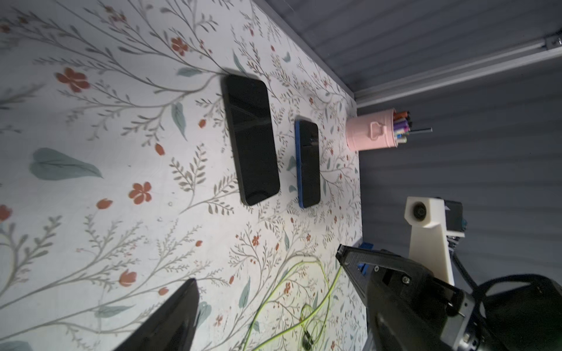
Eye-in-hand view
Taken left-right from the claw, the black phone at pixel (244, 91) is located 0.044 metres to the left.
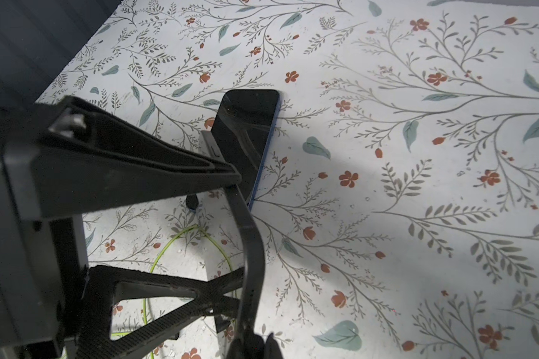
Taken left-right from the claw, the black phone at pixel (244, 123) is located 0.016 metres to the left.
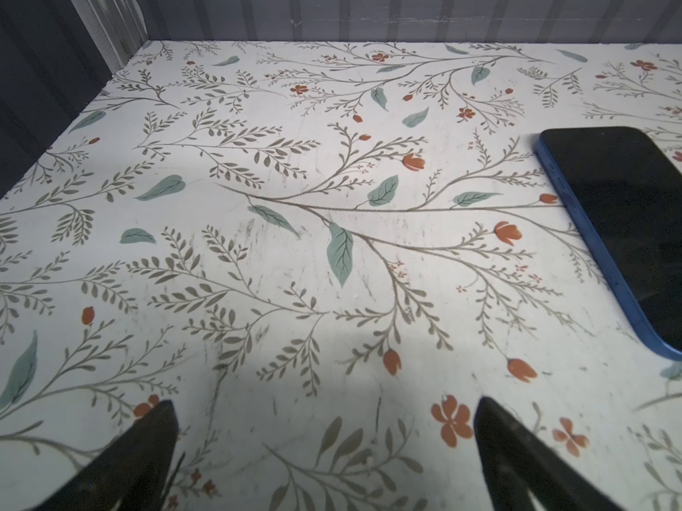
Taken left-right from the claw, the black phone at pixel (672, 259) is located 0.180 metres to the right.
